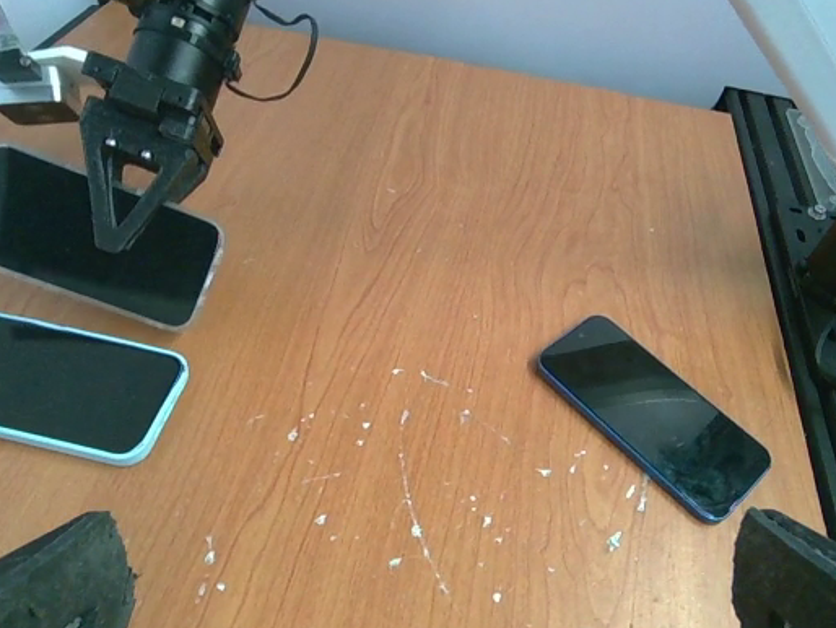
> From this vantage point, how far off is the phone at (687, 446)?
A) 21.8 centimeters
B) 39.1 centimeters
B
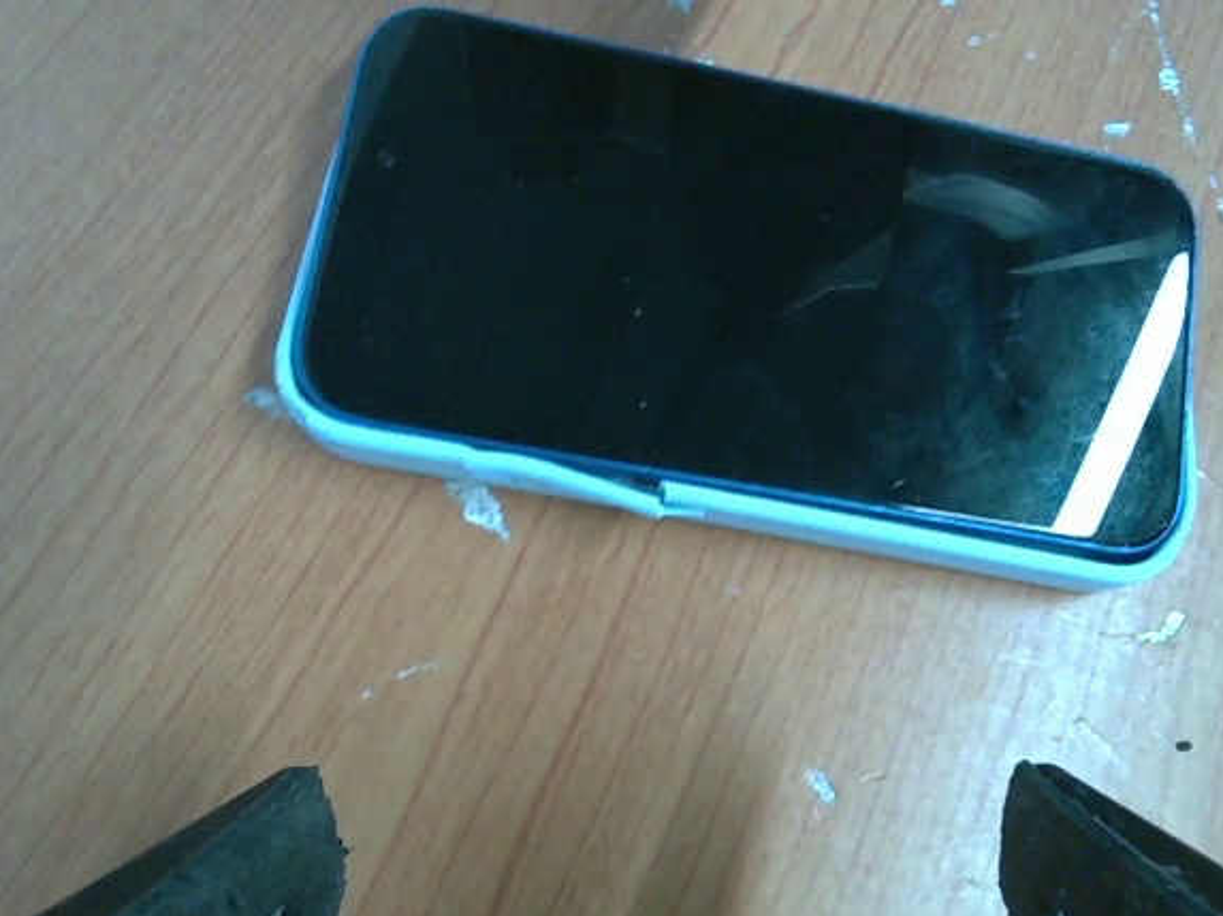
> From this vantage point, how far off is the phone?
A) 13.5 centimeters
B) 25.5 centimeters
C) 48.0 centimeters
A
